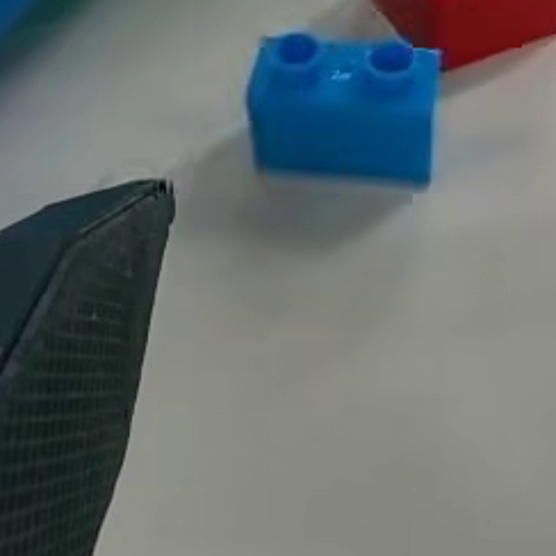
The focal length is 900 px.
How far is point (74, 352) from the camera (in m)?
0.072
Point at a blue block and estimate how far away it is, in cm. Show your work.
Pixel: (338, 110)
Edge pixels: (246, 98), (433, 114)
Span in the image = sqrt((433 - 246)^2 + (114 - 98)^2) = 188 px
Actual span ≈ 3.3 cm
Distance from the camera = focal length * actual span / span in the image = 900 * 3.3 / 188 = 15.8 cm
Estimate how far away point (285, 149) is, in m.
0.170
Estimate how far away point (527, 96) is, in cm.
18.7
